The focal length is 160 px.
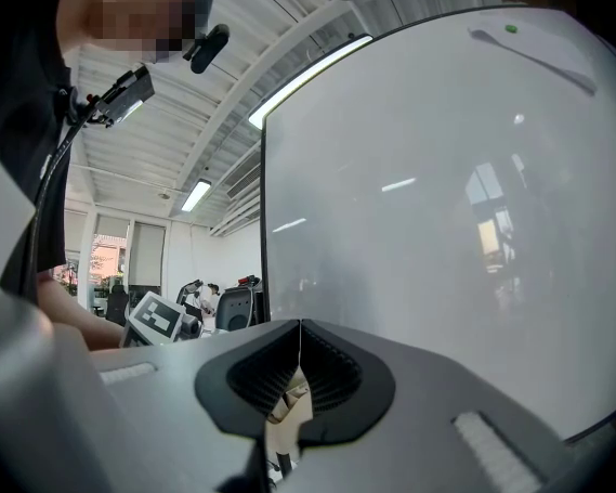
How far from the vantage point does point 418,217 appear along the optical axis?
191 mm

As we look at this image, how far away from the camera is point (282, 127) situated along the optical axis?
1.277 ft

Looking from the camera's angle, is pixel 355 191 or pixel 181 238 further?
pixel 181 238

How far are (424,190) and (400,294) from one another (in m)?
0.143

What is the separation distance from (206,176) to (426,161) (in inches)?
116.03

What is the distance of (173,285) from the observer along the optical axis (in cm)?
312.9

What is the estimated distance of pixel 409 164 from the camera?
0.654ft

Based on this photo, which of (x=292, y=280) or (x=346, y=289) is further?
(x=292, y=280)

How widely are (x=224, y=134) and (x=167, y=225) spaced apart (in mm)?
3086

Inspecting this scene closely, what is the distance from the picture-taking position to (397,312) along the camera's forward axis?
0.645 feet

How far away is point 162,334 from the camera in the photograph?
14.8cm

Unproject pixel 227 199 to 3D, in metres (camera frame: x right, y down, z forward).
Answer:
(-1.614, -0.935, 3.009)

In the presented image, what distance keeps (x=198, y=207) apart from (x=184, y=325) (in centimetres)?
376.5

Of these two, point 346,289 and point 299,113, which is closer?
point 346,289

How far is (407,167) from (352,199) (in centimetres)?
9.7

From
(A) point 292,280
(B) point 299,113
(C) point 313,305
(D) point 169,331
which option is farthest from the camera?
(B) point 299,113

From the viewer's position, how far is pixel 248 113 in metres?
1.364

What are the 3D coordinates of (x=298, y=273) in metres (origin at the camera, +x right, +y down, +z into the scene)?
(-0.018, 0.051, 0.305)

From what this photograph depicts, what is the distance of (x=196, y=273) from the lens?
3.587 m

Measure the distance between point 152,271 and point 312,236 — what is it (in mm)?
4562

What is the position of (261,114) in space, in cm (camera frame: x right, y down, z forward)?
(-38.5, -111.0, 110.8)

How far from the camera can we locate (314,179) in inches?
11.94

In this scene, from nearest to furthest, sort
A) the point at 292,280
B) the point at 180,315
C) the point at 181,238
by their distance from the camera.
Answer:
the point at 180,315, the point at 292,280, the point at 181,238
